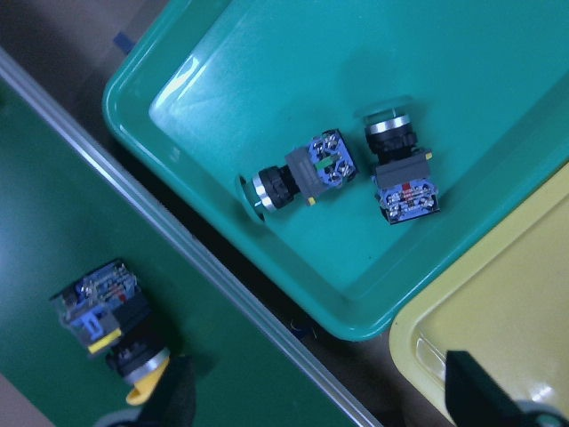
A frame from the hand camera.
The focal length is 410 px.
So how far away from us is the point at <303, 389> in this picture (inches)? about 9.6 inches
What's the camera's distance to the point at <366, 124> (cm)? about 26.4 centimeters
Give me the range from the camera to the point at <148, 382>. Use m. about 0.230 meters
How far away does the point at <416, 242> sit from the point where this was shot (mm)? about 290 millimeters
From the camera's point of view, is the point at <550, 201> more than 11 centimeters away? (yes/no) yes
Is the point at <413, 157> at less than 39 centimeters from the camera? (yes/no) yes
